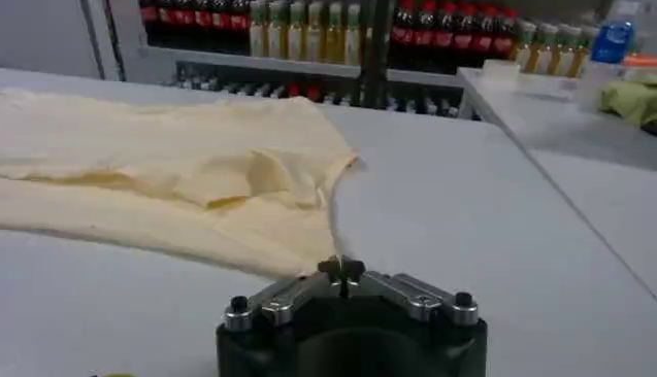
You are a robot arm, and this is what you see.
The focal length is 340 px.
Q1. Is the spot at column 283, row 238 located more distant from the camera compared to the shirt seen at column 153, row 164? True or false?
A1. False

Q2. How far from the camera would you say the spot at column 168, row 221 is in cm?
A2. About 30.0 cm

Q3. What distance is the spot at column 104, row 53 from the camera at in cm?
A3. About 200.1 cm

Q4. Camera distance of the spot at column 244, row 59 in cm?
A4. About 131.5 cm

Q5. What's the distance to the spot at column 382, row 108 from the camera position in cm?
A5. About 130.4 cm

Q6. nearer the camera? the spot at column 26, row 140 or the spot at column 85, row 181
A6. The spot at column 85, row 181

